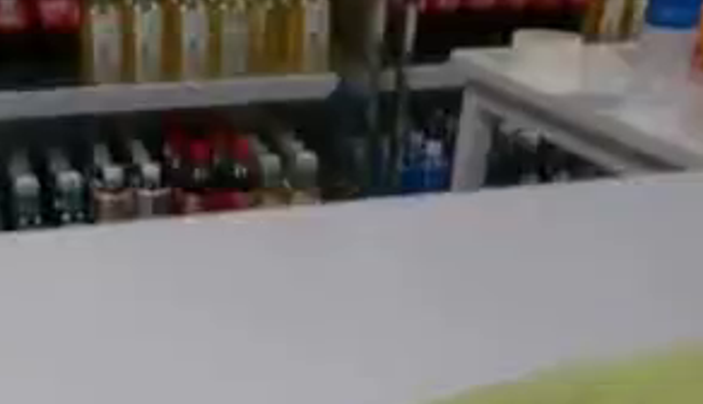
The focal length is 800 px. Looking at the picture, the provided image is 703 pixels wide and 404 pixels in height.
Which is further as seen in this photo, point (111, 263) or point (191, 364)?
point (111, 263)

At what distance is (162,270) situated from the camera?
54.9 centimetres

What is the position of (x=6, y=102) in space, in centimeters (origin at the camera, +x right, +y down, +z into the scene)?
(-53.1, -15.7, 118.0)

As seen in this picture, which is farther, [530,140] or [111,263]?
[530,140]

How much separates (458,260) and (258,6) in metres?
0.88

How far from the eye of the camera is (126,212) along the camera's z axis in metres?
1.34

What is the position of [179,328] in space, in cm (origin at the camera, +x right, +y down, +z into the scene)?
(-10.6, 7.7, 47.7)

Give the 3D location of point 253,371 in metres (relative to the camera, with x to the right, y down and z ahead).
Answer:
(-0.055, 0.096, 0.441)

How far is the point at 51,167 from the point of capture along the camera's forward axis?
134.5cm

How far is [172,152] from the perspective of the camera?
1.41 m

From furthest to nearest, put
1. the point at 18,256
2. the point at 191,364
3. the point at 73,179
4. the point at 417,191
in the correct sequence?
the point at 417,191
the point at 73,179
the point at 18,256
the point at 191,364

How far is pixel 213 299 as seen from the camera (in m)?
0.51

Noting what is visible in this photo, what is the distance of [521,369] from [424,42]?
1.13m

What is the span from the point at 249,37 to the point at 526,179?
63.7 cm

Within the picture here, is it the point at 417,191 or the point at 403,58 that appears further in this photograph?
the point at 417,191

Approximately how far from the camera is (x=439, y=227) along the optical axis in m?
0.66

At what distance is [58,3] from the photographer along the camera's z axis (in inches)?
47.87

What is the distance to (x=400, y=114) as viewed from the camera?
4.642 ft

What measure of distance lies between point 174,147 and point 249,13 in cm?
26.6

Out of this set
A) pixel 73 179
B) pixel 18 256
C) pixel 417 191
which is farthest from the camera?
pixel 417 191

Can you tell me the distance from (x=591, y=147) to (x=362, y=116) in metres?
0.42

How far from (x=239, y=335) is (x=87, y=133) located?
43.54 inches

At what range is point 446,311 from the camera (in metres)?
0.53
